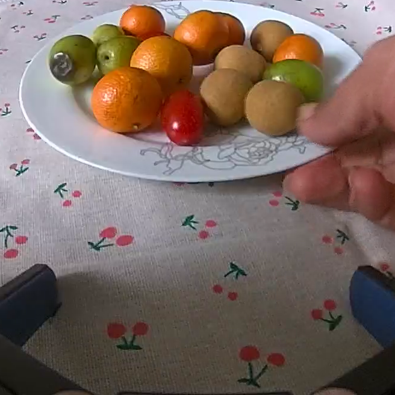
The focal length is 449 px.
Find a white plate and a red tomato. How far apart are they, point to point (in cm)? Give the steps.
White plate: pixel (65, 127), depth: about 21.0 cm
Red tomato: pixel (182, 116), depth: about 20.4 cm
Difference across the image: about 5.8 cm
Depth difference = 21.0 - 20.4 = 0.6 cm
Distance = sqrt(difference across the image^2 + depth difference^2) = sqrt(5.8^2 + 0.6^2) = 5.8 cm
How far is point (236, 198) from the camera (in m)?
0.189
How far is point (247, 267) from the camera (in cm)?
16.0
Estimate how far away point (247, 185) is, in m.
0.196
